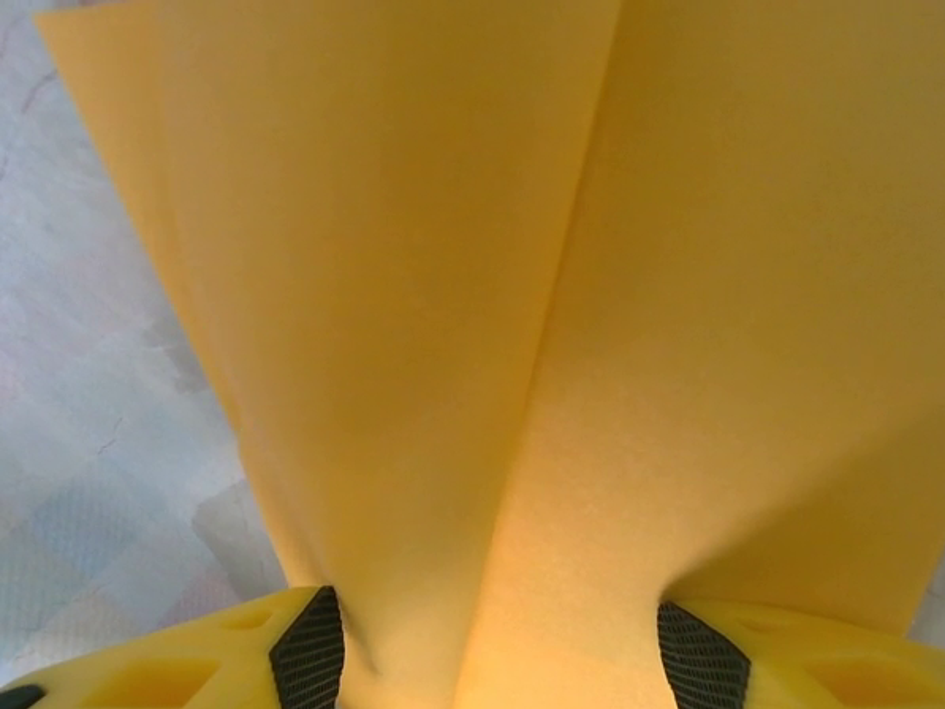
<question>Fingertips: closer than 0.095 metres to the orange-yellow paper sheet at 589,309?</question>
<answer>Yes</answer>
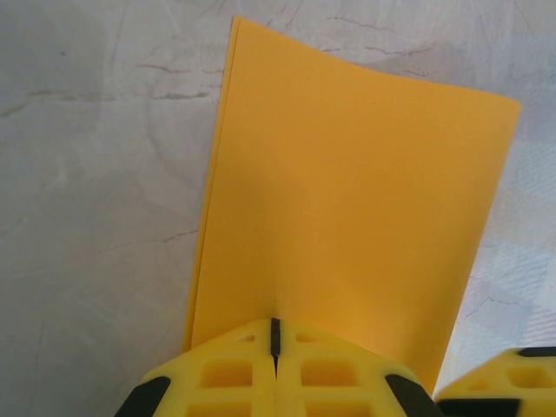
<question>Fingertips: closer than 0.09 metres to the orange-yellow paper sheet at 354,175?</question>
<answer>Yes</answer>
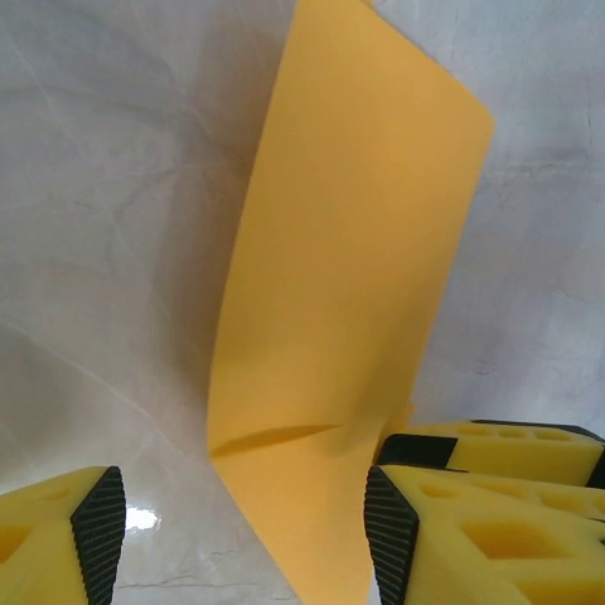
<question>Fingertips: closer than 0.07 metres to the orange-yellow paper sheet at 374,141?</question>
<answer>No</answer>
